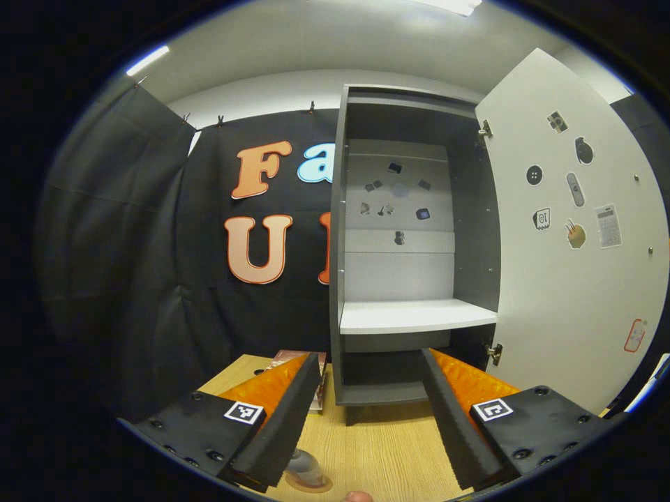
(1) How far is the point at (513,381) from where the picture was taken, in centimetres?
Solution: 24.9 centimetres
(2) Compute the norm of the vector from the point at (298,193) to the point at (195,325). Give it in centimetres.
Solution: 83.4 centimetres
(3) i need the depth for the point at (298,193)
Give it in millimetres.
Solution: 874 millimetres
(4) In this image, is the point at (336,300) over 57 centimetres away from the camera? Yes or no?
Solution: no
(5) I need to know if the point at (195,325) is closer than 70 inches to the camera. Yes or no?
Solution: yes
